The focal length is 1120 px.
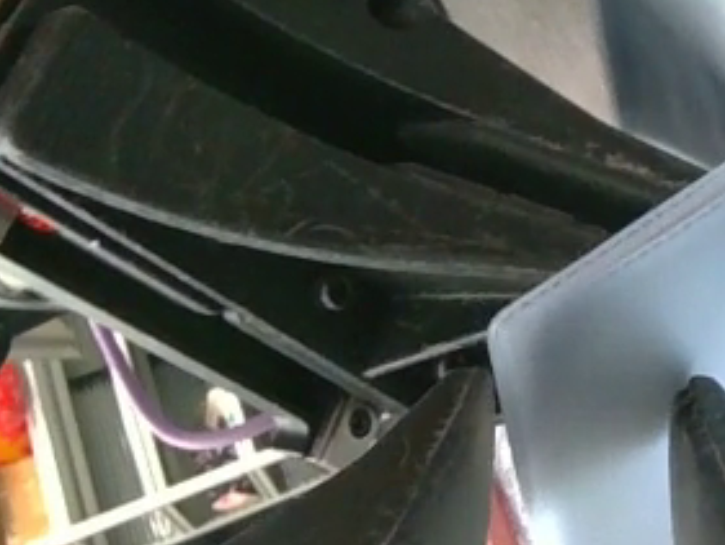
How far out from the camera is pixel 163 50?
0.18 m

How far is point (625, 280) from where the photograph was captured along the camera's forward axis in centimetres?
12.6

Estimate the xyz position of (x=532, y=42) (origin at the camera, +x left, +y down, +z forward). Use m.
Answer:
(-0.048, -0.065, 0.313)

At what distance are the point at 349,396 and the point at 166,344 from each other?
1.44 inches

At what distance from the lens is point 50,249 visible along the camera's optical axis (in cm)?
18.8

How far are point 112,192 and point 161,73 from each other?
1.9 cm

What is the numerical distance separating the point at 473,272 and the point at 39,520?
4.01 meters

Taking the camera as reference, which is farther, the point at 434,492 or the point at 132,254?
the point at 132,254

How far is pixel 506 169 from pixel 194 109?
1.86 inches

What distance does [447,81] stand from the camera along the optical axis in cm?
17.6

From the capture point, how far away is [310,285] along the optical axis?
193mm

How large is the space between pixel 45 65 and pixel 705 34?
9.9cm

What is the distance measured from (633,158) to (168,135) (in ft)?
0.23

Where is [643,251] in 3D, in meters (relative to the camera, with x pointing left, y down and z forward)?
(-0.032, -0.002, 0.125)

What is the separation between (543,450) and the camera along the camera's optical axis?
13.5 centimetres

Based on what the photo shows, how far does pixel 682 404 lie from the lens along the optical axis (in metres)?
0.12

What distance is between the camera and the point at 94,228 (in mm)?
178

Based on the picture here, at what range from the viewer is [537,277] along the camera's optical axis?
0.552ft

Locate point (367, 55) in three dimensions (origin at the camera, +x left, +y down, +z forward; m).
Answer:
(-0.001, -0.033, 0.176)

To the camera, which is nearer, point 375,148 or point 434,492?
point 434,492
